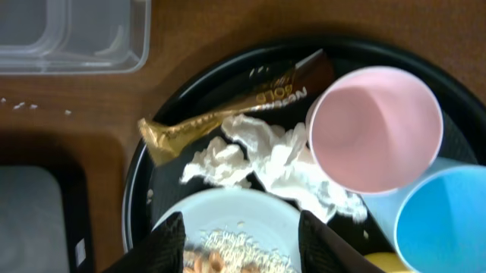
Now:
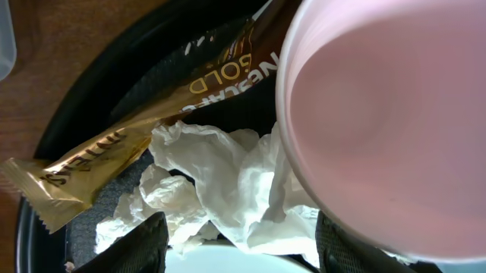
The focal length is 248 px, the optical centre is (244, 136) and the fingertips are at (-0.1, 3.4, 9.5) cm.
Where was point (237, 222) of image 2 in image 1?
[267, 173]
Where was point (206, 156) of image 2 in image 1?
[255, 136]
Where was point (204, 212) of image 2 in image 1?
[250, 165]
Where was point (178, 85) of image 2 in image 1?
[248, 94]
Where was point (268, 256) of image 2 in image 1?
[276, 200]
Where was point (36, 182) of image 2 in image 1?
[153, 135]
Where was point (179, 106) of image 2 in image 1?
[249, 106]
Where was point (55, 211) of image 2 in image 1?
[159, 154]
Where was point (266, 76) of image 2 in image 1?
[297, 98]
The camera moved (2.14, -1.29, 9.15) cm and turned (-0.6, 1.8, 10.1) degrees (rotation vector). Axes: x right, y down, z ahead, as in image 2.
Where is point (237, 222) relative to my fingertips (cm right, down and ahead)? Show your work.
In image 1: (267, 173)
Lens distortion: small
Without the rotation = (267, 173) rotated by (0.6, -1.8, -10.1) degrees = (265, 166)
Parallax in y = 166 − 222 = -56 px
Pixels from centre = 166 − 136 = 30 px
Depth = (focal length × move down − pixels from centre × move ahead) / parallax = (248 × (-1.29) − 30 × 9.15) / (-56) = (-319.92 − 274.5) / (-56) = -594.42 / (-56) = 10.6 cm
Right of the camera = (x − centre x) × depth / focal length = (237 − 244) × 10.6 / 248 = -0.3 cm
Down from the camera = (y − centre y) × depth / focal length = (222 − 136) × 10.6 / 248 = 3.7 cm
From the fingertips = (right, down, depth) − fingertips = (-0.3, 3.7, 10.6) − (-0.1, 3.4, 9.5) = (-0.2, 0.3, 1.1) cm
If I closed now, would that point be between the fingertips? maybe
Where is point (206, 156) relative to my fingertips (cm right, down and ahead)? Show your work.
In image 1: (255, 136)
Lens distortion: small
Without the rotation = (255, 136) rotated by (0.6, -1.8, -10.1) degrees = (247, 132)
Parallax in x = 247 − 206 = 41 px
Pixels from centre = 247 − 244 = 3 px
Depth = (focal length × move right − pixels from centre × move ahead) / parallax = (248 × 2.14 − 3 × 9.15) / 41 = (530.72 − 27.45) / 41 = 503.27 / 41 = 12.3 cm
Right of the camera = (x − centre x) × depth / focal length = (206 − 244) × 12.3 / 248 = -1.9 cm
Down from the camera = (y − centre y) × depth / focal length = (156 − 136) × 12.3 / 248 = 1.0 cm
From the fingertips = (right, down, depth) − fingertips = (-1.9, 1.0, 12.3) − (-0.1, 3.4, 9.5) = (-1.8, -2.4, 2.8) cm
If I closed now, would that point be between the fingertips? no
